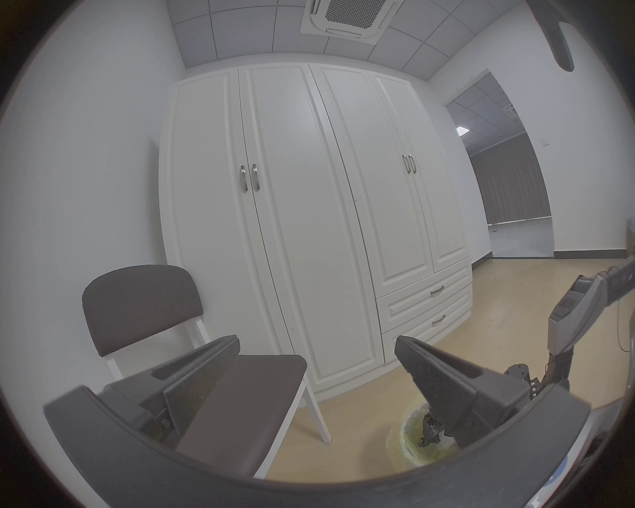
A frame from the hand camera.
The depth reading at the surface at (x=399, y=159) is 774 mm.
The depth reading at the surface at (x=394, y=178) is 761 mm.
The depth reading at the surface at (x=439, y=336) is 843 mm.
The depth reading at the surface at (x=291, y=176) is 647 mm.
